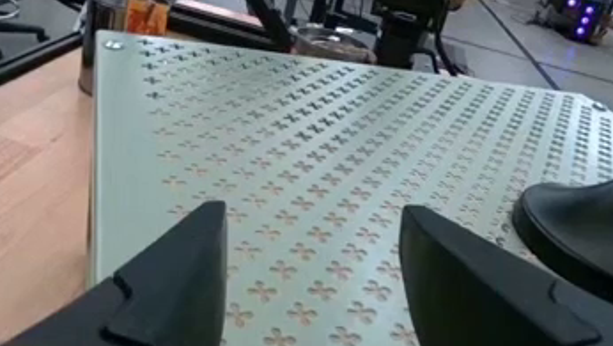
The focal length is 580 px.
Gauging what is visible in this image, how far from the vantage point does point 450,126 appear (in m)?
0.271

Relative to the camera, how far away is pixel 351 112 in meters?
0.256

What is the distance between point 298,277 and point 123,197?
55 mm

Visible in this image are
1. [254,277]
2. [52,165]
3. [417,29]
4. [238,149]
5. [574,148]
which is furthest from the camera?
[417,29]

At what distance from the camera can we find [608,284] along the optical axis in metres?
0.175

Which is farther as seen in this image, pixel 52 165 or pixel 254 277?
pixel 52 165

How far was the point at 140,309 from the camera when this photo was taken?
66mm

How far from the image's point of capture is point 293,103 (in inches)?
9.84

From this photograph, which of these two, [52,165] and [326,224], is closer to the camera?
[326,224]

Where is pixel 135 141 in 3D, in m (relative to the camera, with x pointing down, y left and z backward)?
(-0.011, 0.057, -0.187)

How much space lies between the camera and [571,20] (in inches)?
209.93

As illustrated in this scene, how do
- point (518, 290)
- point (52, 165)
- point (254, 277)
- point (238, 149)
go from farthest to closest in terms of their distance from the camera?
point (52, 165)
point (238, 149)
point (254, 277)
point (518, 290)

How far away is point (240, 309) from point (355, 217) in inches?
2.34

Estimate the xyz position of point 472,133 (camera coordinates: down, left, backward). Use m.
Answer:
(-0.018, -0.076, -0.271)

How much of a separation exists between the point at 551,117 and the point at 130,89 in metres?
0.229

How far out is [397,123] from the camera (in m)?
0.259

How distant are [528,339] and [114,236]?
105mm

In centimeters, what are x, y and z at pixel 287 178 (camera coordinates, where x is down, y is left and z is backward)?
(0.1, 0.6, -18.8)

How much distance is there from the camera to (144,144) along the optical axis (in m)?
0.187

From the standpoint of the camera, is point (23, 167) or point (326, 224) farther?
point (23, 167)

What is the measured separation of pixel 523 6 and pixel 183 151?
5.800 metres

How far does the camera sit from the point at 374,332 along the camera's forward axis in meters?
0.132

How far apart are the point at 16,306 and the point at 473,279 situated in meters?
0.270
